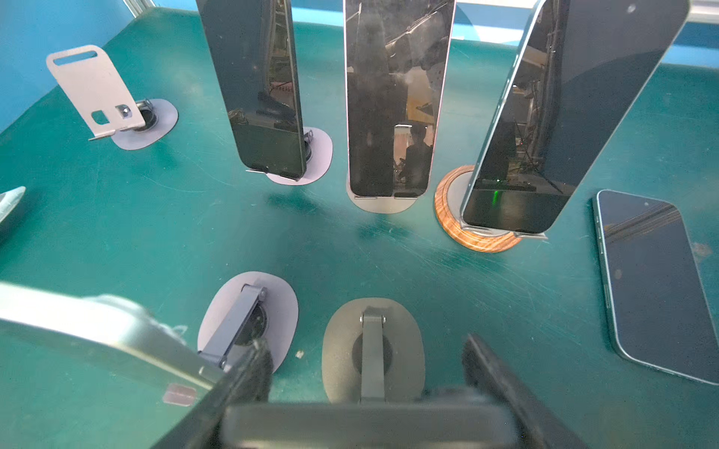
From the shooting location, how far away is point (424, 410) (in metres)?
0.064

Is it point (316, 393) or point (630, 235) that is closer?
point (316, 393)

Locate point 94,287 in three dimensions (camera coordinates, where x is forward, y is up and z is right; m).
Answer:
(0.240, -0.074, -0.254)

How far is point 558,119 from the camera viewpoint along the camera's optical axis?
0.506 ft

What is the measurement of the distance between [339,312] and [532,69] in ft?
0.694

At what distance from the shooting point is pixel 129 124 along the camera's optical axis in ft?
0.968

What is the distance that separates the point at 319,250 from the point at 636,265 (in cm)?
28.6

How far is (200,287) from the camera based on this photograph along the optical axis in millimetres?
237

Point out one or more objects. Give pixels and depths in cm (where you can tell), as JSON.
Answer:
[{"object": "dark phone", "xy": [369, 425]}, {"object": "empty stand", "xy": [93, 89], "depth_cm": 27.4}]

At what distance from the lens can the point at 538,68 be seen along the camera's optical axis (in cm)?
14.0

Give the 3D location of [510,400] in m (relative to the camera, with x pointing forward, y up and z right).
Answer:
(0.065, -0.047, 0.038)

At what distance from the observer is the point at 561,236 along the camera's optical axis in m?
0.245

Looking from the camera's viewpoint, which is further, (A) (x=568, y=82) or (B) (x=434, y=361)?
(B) (x=434, y=361)

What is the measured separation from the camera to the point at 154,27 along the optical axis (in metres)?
0.458

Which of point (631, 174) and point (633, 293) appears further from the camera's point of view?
point (631, 174)

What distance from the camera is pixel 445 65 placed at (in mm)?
173

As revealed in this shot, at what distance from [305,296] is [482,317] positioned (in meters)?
0.156

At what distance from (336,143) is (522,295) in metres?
0.244
